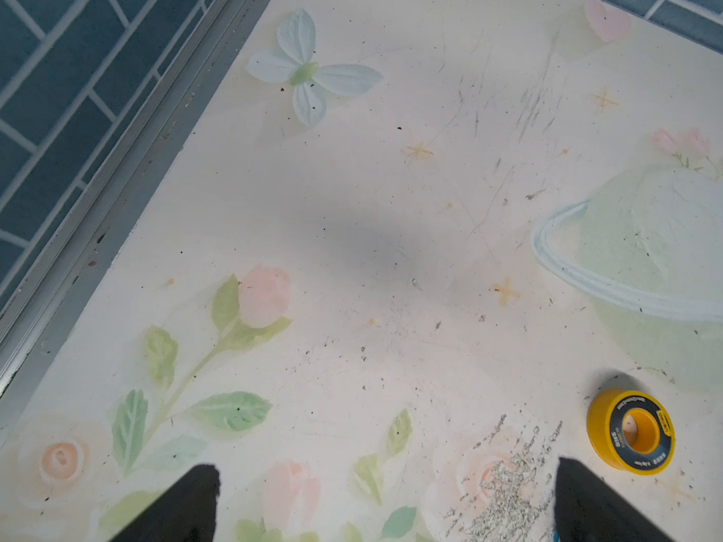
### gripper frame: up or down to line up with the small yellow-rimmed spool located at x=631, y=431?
Move the gripper down.

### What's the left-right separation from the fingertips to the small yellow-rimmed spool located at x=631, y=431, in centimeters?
Best guess: 18.7 cm right.

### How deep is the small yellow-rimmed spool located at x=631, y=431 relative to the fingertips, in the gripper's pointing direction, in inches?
Approx. 4.7 in.

